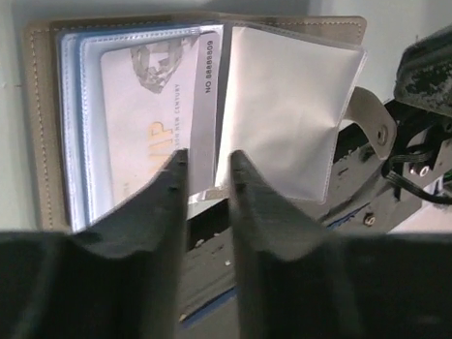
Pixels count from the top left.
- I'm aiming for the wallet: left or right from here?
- Right
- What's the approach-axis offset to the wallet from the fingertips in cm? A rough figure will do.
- 9 cm
